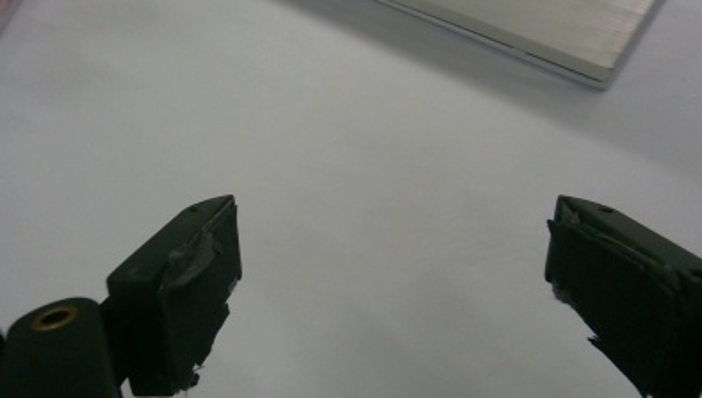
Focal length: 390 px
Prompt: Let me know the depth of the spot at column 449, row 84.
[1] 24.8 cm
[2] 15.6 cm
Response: 1

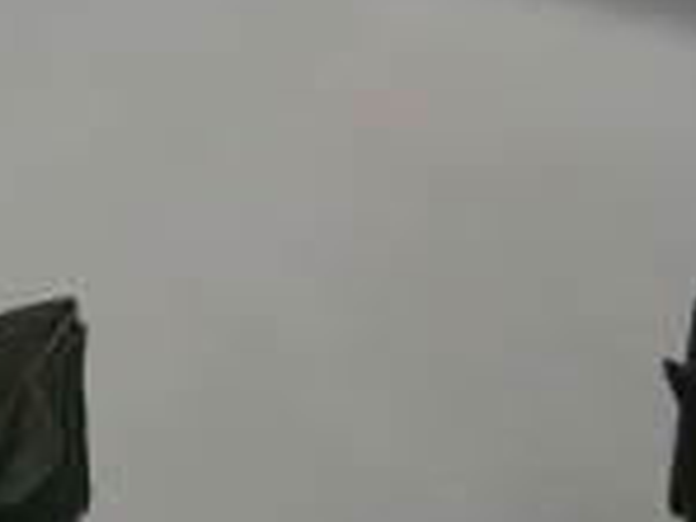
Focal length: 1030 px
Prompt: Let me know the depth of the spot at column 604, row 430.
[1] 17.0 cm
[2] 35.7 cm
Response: 1

